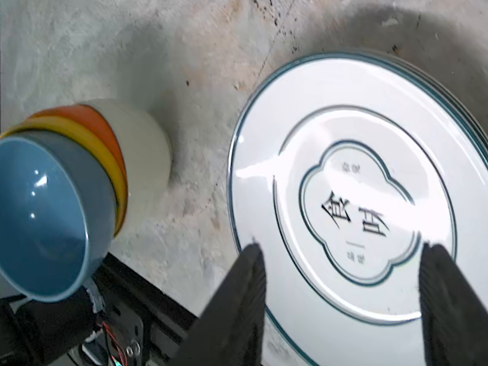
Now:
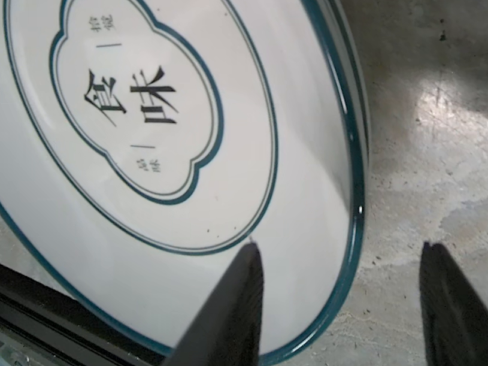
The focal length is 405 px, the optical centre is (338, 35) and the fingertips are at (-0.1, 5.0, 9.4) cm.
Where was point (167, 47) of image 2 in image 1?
[393, 192]
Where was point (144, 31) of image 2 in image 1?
[379, 179]
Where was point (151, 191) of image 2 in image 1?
[351, 274]
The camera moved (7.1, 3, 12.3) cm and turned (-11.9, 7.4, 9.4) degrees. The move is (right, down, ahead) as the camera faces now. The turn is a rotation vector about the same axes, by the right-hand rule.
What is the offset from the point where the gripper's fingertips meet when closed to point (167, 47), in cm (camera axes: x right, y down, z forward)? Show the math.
Same point in image 1: (393, 192)
Lens distortion: small
Corrected for the turn = (393, 192) rotated by (11.9, -7.4, -9.4) degrees = (355, 94)
Shift in x = 355 - 167 = 188 px
Pixels from centre = 355 - 338 = 17 px
Depth = (focal length * move right - pixels from centre * move ahead) / shift = (405 * 7.1 - 17 * 12.3) / 188 = (2875.5 - 209.1) / 188 = 2666.4 / 188 = 14.2 cm
Right of the camera = (x - centre x) * depth / focal length = (167 - 338) * 14.2 / 405 = -6.0 cm
Down from the camera = (y - centre y) * depth / focal length = (47 - 35) * 14.2 / 405 = 0.4 cm
From the fingertips = (right, down, depth) - fingertips = (-6.0, 0.4, 14.2) - (-0.1, 5.0, 9.4) = (-5.9, -4.6, 4.8) cm
Between the fingers? no
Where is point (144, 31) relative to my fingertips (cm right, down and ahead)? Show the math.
Same point in image 1: (379, 179)
Lens distortion: small
Corrected for the turn = (379, 179) rotated by (11.9, -7.4, -9.4) degrees = (341, 85)
Shift in x = 341 - 144 = 197 px
Pixels from centre = 341 - 338 = 3 px
Depth = (focal length * move right - pixels from centre * move ahead) / shift = (405 * 7.1 - 3 * 12.3) / 197 = (2875.5 - 36.9) / 197 = 2838.6 / 197 = 14.4 cm
Right of the camera = (x - centre x) * depth / focal length = (144 - 338) * 14.4 / 405 = -6.9 cm
Down from the camera = (y - centre y) * depth / focal length = (31 - 35) * 14.4 / 405 = -0.1 cm
From the fingertips = (right, down, depth) - fingertips = (-6.9, -0.1, 14.4) - (-0.1, 5.0, 9.4) = (-6.8, -5.1, 5.0) cm
Between the fingers? no
